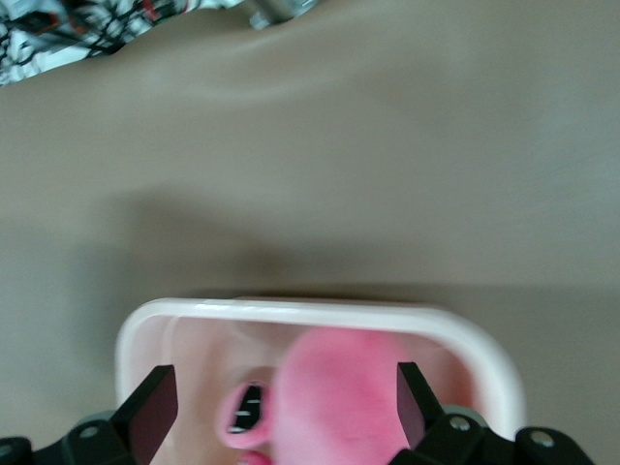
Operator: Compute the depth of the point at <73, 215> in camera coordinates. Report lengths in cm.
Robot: 56.6 cm
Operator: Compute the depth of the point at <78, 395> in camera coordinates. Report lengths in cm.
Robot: 57.0 cm
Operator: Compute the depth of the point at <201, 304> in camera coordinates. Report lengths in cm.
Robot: 30.6 cm
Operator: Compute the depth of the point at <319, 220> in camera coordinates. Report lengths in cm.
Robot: 42.0 cm
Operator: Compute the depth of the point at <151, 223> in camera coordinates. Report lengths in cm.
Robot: 51.0 cm
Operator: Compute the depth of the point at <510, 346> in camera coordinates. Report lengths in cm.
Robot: 35.3 cm
